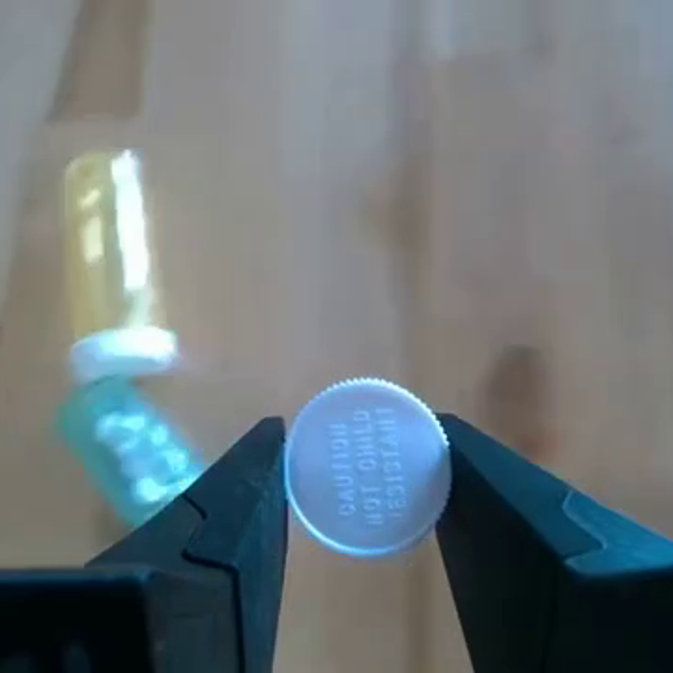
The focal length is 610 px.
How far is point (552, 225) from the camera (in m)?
0.177
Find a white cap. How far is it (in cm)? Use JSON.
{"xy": [365, 442], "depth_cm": 9.2}
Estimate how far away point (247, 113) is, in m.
0.194
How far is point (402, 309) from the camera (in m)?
0.176
